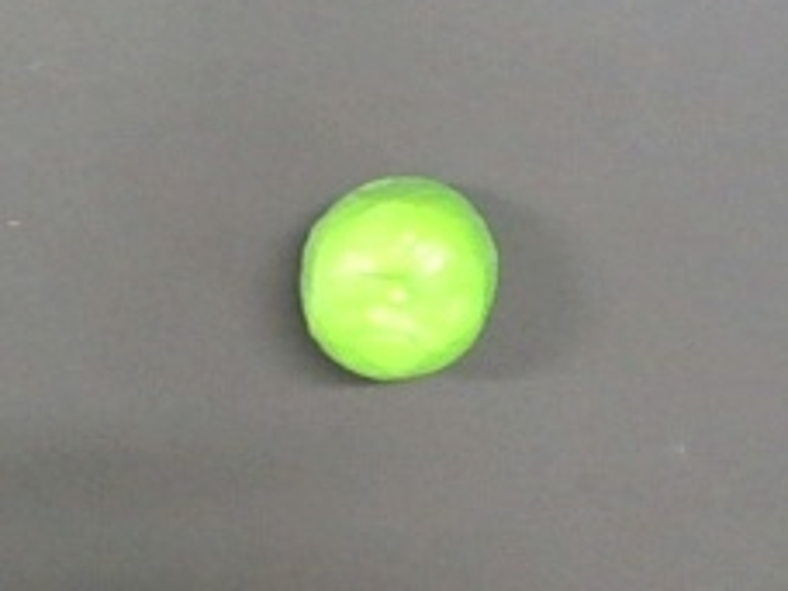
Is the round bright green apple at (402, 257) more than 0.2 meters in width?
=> no
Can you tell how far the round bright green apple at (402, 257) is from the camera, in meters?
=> 0.484
